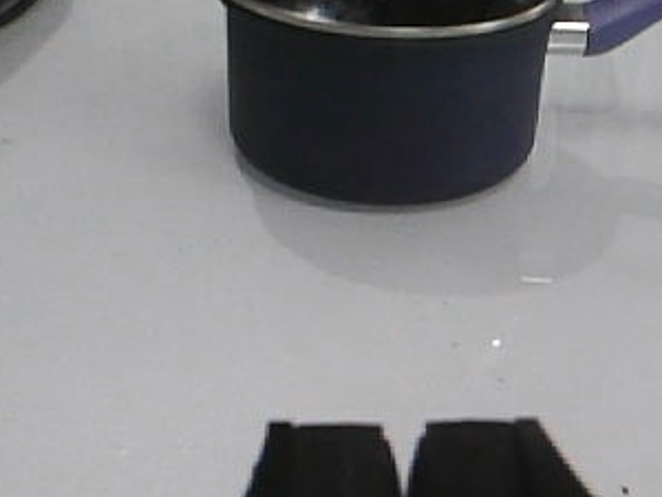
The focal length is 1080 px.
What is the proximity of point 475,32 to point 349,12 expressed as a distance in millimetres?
58

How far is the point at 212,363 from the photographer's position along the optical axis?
0.41 meters

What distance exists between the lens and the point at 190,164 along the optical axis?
21.76 inches

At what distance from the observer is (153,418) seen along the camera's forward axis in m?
0.39

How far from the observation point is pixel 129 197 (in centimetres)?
52.2

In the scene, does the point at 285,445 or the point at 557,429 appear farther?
the point at 557,429

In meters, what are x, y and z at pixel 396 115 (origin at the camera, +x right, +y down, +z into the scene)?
(0.029, -0.060, 0.489)

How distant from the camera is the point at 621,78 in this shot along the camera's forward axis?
0.67 meters

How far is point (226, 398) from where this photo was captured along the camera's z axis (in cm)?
39.5

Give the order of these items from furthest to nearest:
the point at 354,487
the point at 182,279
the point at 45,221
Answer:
the point at 45,221 → the point at 182,279 → the point at 354,487

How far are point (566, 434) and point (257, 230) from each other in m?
0.18

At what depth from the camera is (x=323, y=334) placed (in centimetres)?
42.9

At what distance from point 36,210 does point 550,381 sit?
0.819 ft

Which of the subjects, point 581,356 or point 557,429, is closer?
point 557,429

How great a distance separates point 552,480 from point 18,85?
574 millimetres

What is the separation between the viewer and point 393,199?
513mm

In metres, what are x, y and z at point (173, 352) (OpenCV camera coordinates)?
(-0.060, 0.039, 0.419)

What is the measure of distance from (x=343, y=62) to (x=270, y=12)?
41mm

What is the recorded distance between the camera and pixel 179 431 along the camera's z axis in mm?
380

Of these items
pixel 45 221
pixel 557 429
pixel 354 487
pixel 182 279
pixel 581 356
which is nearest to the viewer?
pixel 354 487

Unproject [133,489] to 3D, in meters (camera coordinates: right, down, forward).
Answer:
(-0.063, 0.077, 0.357)

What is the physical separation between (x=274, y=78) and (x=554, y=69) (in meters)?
0.25

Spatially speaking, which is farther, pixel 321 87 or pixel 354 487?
pixel 321 87
